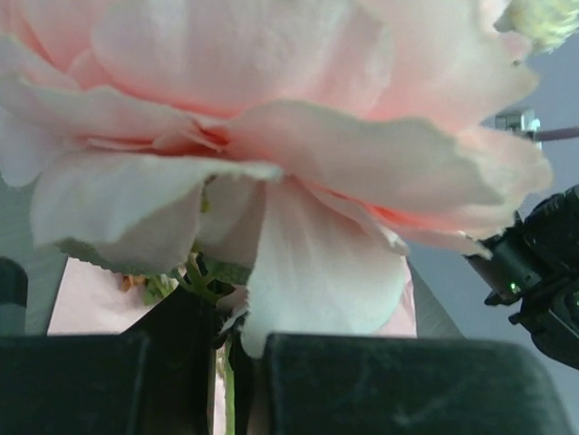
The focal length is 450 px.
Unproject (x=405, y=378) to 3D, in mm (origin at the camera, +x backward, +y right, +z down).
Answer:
(-33, 8, 11)

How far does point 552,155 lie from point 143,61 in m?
0.831

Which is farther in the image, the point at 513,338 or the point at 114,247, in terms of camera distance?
the point at 513,338

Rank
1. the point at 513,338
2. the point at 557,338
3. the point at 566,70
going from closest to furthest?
the point at 557,338
the point at 566,70
the point at 513,338

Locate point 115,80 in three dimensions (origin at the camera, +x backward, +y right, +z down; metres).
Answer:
(-0.061, -0.025, -0.019)

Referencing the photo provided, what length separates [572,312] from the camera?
0.441 metres

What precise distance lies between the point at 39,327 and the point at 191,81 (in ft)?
1.611

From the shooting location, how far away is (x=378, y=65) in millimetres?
62

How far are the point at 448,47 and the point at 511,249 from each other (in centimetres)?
43.3

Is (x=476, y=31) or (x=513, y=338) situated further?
(x=513, y=338)

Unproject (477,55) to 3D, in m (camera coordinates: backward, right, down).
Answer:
(-0.069, 0.027, -0.024)

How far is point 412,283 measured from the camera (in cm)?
89.6

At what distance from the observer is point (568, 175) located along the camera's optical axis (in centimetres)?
76.1

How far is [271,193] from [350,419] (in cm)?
3.9

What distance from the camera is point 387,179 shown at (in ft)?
0.218

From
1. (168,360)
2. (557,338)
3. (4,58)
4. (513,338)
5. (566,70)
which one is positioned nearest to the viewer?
(168,360)

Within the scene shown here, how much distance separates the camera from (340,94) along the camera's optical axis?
63mm

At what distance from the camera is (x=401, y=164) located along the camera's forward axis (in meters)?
0.065

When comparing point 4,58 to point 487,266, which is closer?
point 4,58

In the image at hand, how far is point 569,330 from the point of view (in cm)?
43.8

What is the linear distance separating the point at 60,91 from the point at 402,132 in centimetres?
4.8

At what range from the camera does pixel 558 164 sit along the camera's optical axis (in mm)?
764
